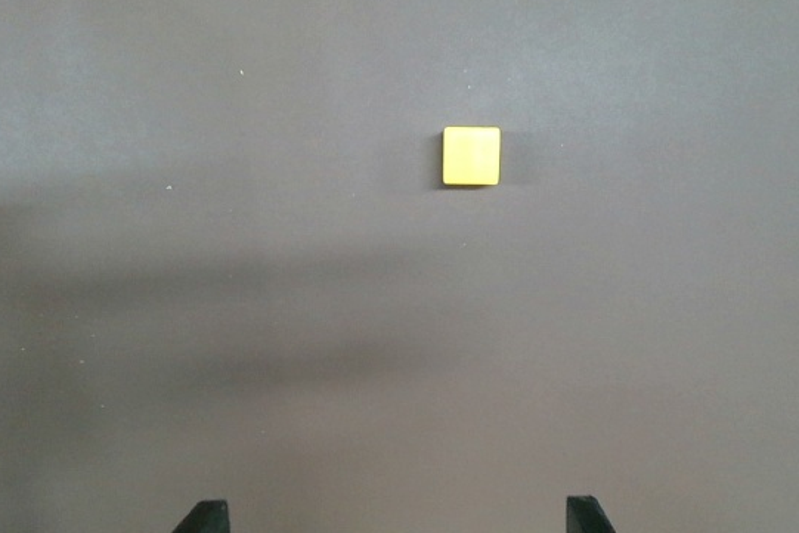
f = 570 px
- Need to align with the block: what's my horizontal and vertical correction? Roughly is fine. Use a full sentence.
- Relative to where the gripper currently aims, the block lies 5 cm to the right and 15 cm up.
- Would moving the gripper 27 cm in its pointing direction leave it still before the block? True or false?
- True
